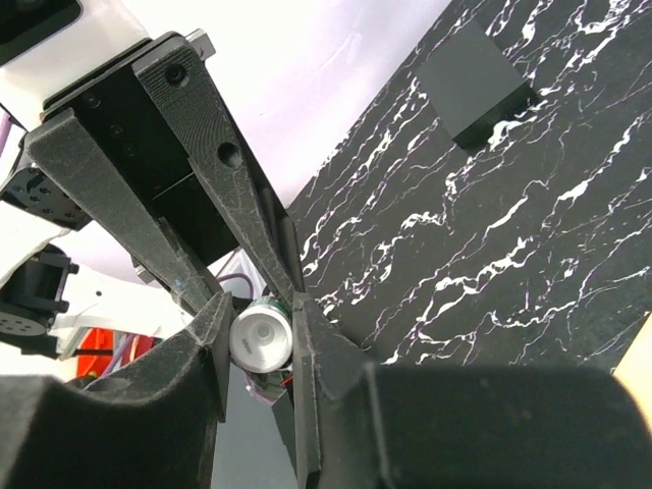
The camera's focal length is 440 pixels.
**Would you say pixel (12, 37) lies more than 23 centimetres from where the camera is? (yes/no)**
no

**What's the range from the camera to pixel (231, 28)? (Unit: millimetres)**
about 643 millimetres

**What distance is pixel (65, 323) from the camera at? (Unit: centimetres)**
about 45.8 centimetres

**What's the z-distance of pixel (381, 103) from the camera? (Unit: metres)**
about 0.728 metres

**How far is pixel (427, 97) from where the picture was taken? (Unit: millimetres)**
about 658 millimetres

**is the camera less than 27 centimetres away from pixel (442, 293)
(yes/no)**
no

